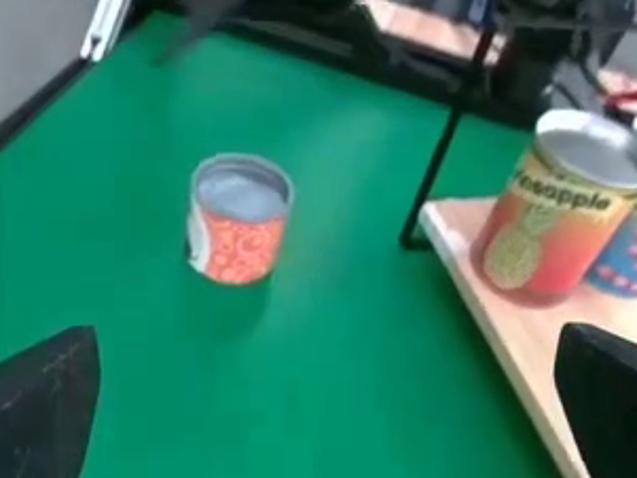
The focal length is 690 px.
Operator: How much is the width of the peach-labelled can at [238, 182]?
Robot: Something like 0.06 metres.
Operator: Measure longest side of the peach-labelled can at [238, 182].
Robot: Around 0.08 metres, longest side.
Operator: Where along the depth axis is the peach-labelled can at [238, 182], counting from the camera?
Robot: Looks like 0.44 metres.
